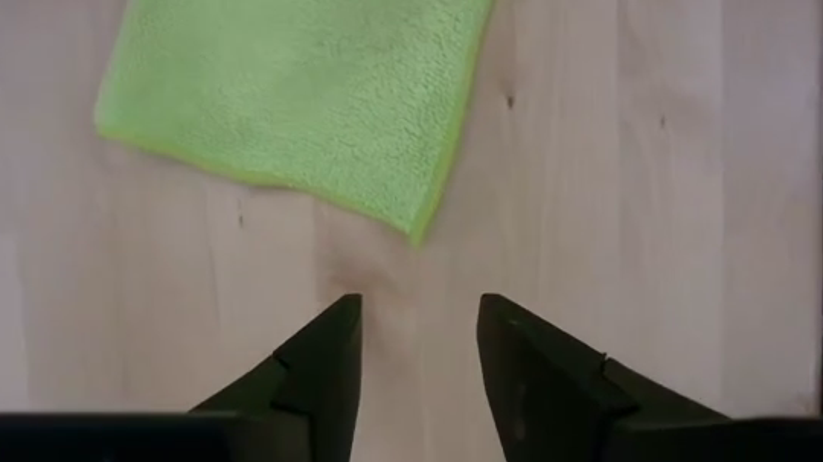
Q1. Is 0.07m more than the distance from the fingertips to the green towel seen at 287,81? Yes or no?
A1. No

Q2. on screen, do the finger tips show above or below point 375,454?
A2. Above

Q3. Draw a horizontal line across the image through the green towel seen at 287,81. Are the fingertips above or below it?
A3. Below

